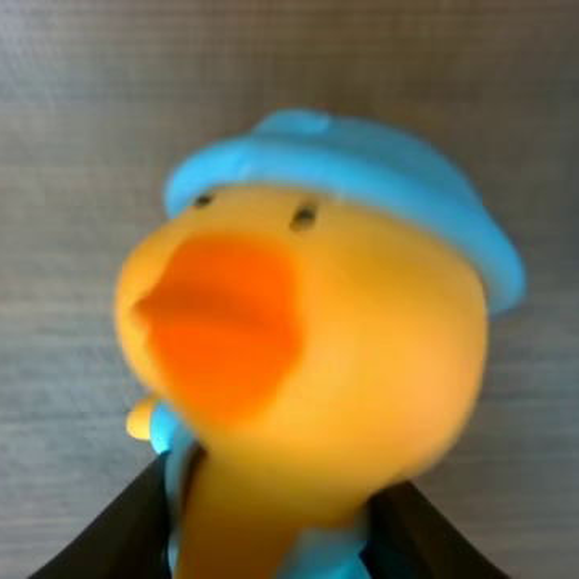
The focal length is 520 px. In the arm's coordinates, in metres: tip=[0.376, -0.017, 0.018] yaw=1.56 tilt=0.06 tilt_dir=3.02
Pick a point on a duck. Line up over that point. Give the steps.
Duck: pixel (357, 401)
Where the gripper would land: (271, 475)
Gap right in the image ≈ 0.012 m
Gap up in the image ≈ 0.025 m
Image right, in the arm's axes = (cos(yaw), sin(yaw)) = (cos(1.56), sin(1.56)) = (0.011, 1.000)
Image up, in the arm's axes = (-sin(yaw), cos(yaw)) = (-1.000, 0.011)
Move = gap right · image right + gap up · image up = 0.012 · (0.011, 1.000) + 0.025 · (-1.000, 0.011) = (-0.025, 0.012) m
Goal = tip + move = (0.376, -0.017) + (-0.025, 0.012) = (0.351, -0.005) m
Distance to move = √((-0.025)² + 0.012²) = 0.028 m
Lined up to begin with (within 0.02 m)? 0.028 ≥ 0.02, so no
